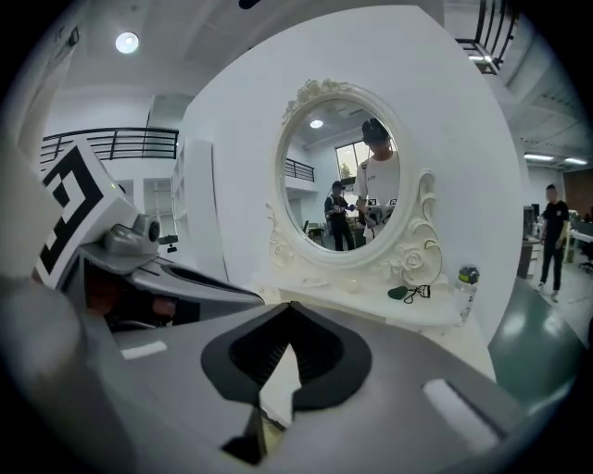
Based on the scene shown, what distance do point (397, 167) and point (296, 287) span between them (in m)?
0.488

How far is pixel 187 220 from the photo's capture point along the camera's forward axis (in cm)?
95.9

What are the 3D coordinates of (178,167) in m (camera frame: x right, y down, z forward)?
(-1.200, -0.705, 1.121)

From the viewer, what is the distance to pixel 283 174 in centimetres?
57.6

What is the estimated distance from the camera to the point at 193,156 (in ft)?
3.052

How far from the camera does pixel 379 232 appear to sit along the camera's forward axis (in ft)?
1.213

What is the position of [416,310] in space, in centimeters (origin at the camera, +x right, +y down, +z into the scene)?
(29.1, 18.0, 24.6)

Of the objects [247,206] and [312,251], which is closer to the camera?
[312,251]

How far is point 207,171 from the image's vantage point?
3.394ft

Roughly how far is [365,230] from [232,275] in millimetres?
1091

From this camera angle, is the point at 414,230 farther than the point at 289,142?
No

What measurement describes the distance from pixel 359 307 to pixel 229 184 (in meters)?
1.030

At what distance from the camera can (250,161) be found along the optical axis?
2.422ft

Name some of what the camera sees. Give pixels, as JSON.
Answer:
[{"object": "hall", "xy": [553, 230]}]

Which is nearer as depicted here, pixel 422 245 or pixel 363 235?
pixel 422 245

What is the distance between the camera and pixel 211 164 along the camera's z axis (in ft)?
3.474

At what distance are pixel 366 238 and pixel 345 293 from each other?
17.9 centimetres

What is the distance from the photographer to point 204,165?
101.0cm
